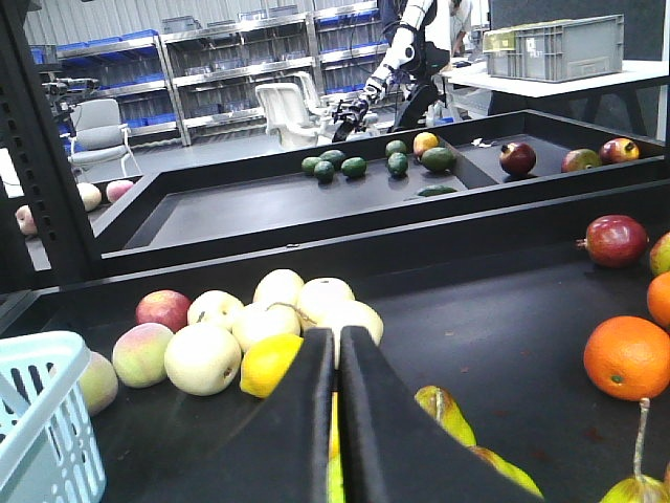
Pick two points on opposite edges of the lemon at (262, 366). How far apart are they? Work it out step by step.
Real size ≈ 7.6 cm
Edges: (247, 392), (283, 333)
Apparent size = √((283 − 247)² + (392 − 333)²) = 69 px
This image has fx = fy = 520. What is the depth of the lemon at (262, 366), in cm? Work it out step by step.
Depth = focal length × real size ÷ apparent size = 520 × 7.6 ÷ 69 = 57.3 cm
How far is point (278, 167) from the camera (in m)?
1.617
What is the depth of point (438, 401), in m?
0.419
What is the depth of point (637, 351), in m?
0.478
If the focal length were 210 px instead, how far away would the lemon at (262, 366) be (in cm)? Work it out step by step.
Depth = focal length × real size ÷ apparent size = 210 × 7.6 ÷ 69 = 23.1 cm
